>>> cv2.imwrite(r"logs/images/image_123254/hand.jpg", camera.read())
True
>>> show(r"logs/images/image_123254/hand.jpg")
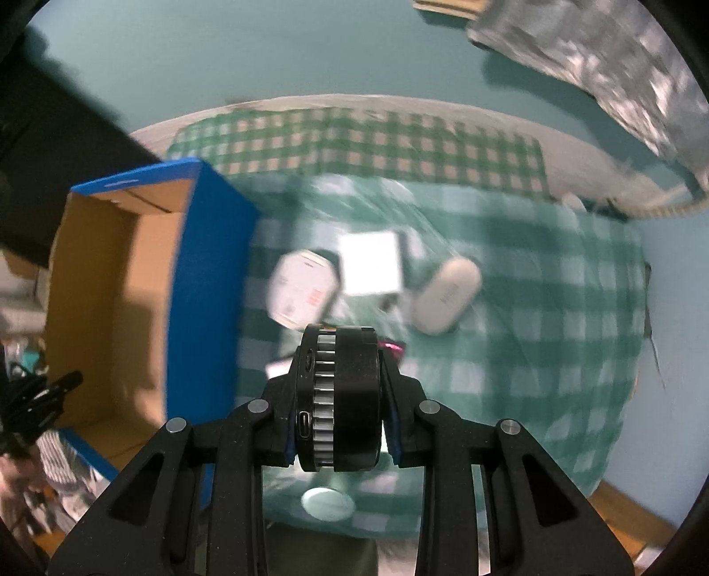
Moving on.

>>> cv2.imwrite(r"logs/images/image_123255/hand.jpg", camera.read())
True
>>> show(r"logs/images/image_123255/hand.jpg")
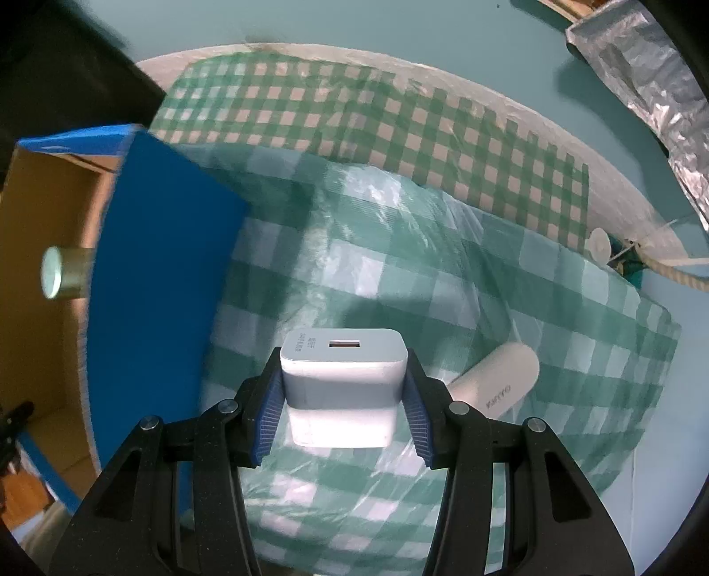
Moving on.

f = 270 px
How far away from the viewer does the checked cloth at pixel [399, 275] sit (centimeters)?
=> 17.0cm
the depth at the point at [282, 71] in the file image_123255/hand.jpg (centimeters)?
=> 50.4cm
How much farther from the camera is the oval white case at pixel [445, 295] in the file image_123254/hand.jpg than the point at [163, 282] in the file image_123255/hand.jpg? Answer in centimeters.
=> 10.4cm
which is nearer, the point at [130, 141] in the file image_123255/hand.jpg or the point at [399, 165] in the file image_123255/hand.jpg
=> the point at [130, 141] in the file image_123255/hand.jpg
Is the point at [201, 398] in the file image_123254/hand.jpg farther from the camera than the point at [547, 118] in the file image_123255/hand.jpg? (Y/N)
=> N
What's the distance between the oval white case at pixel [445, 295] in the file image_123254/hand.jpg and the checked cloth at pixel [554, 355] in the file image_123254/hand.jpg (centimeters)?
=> 14.9cm
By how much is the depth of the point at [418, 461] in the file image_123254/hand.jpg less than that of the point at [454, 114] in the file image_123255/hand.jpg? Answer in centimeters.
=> 41.9cm
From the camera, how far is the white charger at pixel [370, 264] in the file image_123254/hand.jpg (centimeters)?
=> 22.4cm
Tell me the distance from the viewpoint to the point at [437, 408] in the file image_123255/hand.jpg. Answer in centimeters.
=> 7.7cm
